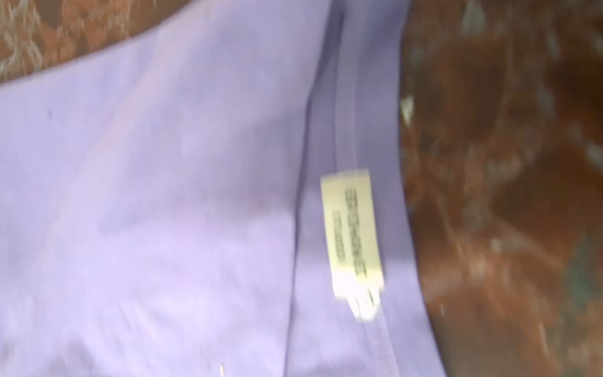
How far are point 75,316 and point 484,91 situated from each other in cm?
18.3

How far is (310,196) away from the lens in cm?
14.7

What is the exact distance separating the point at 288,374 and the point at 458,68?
0.12 metres

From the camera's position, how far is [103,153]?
149 millimetres

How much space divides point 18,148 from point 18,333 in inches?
3.62

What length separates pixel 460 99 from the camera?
0.14 metres

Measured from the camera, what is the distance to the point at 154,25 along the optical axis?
0.15m

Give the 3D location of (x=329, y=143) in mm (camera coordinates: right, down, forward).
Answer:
(8, -14, 145)

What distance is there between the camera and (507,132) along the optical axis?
14.0cm

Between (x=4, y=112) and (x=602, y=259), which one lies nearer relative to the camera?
(x=602, y=259)

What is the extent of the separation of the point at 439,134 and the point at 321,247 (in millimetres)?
52

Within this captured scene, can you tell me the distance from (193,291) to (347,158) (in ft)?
0.26

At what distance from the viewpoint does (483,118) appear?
141 mm

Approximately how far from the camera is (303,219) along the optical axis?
14.8 cm

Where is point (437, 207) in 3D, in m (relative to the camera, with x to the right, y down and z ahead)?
(0.043, 0.007, 0.143)

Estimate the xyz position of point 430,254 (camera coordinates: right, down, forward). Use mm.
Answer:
(42, 22, 144)

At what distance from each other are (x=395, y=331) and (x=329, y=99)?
0.263 feet

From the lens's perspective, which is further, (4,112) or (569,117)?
(4,112)

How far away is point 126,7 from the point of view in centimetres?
15.2

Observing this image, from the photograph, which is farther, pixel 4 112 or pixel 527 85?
pixel 4 112

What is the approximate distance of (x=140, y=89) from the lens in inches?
5.80
